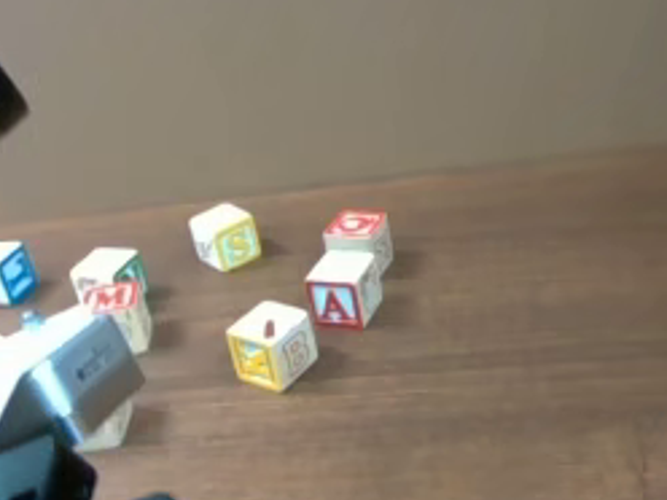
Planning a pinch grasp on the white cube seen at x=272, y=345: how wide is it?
46mm
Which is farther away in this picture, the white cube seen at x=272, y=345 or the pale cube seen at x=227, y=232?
The pale cube
